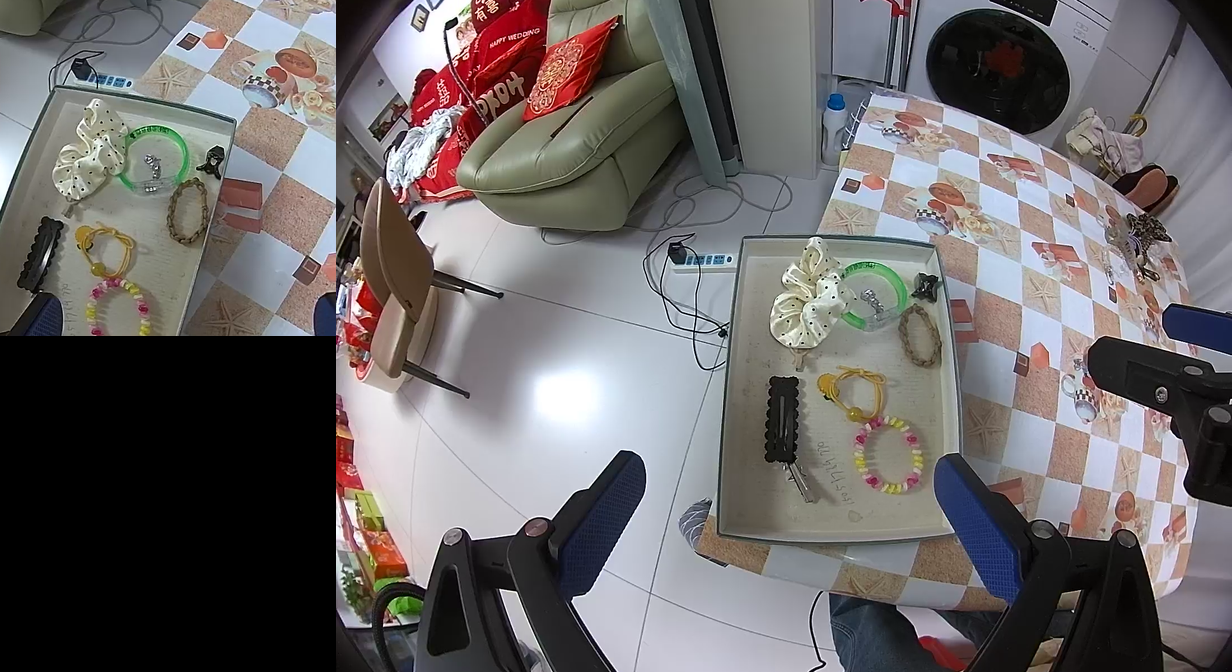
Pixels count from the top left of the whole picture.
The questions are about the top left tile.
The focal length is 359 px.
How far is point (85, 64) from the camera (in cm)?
99.2
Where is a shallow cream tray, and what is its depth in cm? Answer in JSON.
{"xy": [11, 213], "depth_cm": 35.1}
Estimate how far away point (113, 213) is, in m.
0.359
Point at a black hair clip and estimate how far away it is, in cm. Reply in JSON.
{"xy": [41, 253], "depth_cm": 34.4}
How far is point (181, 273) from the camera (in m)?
0.340
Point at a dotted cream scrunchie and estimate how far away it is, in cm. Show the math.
Pixel: (86, 154)
Edges: (68, 201), (118, 114)
Apparent size = √((118 - 68)² + (201 - 114)²) = 100 px
Real size ≈ 10.0 cm
Distance from the camera = focal length × real size / apparent size = 359 × 10.0 / 100 = 35.9 cm
